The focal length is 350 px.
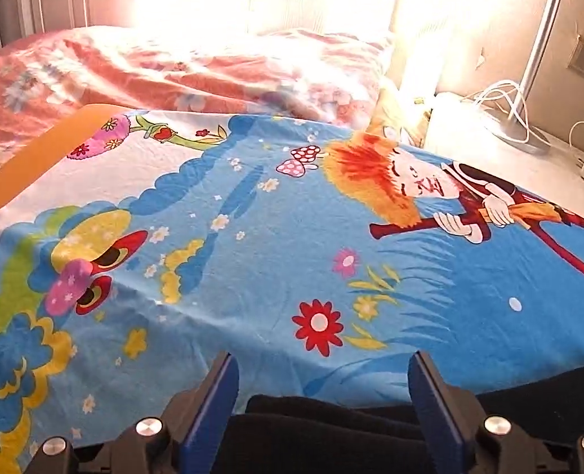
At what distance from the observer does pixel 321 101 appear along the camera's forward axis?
17.41 inches

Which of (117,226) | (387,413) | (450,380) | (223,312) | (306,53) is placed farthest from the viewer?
(306,53)

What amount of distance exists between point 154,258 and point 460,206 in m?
0.280

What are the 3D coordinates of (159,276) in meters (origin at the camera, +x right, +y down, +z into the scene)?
(-0.101, 0.028, 0.250)

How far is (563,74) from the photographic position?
0.501 meters

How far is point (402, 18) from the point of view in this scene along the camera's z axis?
23.23 inches

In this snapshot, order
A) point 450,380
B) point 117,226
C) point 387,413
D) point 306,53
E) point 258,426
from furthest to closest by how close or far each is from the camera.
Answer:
1. point 306,53
2. point 117,226
3. point 450,380
4. point 387,413
5. point 258,426

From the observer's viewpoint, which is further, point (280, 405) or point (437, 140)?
point (437, 140)

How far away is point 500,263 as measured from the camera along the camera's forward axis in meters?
0.257

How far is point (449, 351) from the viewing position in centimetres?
20.0

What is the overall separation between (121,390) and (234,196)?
0.196 meters

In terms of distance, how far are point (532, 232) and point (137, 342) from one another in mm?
365

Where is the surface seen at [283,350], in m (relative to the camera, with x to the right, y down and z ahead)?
(-0.006, 0.067, 0.198)

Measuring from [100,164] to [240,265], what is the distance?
23.7 cm

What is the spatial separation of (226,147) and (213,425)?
1.123 ft

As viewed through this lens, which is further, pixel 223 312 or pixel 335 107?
pixel 335 107

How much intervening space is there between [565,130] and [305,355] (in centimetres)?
76.9

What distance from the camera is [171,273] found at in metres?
0.251

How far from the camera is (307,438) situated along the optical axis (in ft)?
0.408

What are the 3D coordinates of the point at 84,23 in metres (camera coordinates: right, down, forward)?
(-0.700, -0.721, 0.838)

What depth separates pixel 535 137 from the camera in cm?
50.6

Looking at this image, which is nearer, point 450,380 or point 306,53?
point 450,380

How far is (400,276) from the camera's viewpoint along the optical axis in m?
0.244
